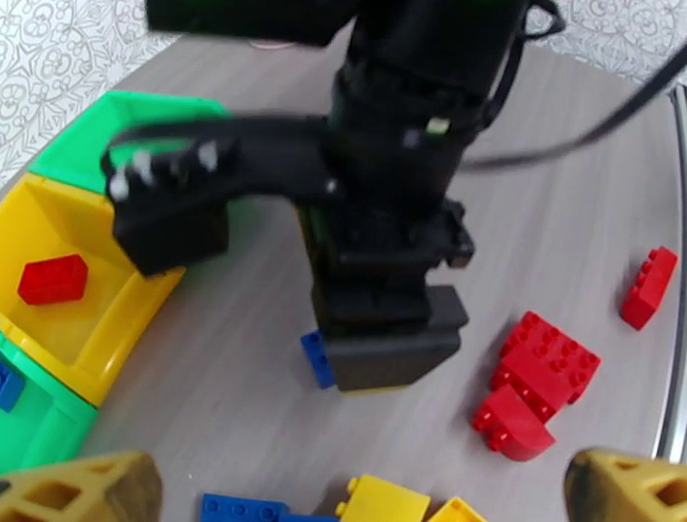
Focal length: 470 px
Q: Is it the surface at (283, 510) or the surface at (650, 221) that's closer to the camera?
A: the surface at (283, 510)
Q: quick check: the surface at (605, 27) or the surface at (283, 398) closer to cam?
A: the surface at (283, 398)
Q: From this vantage point, how far off is the surface at (292, 475), in inches?
A: approximately 10 inches
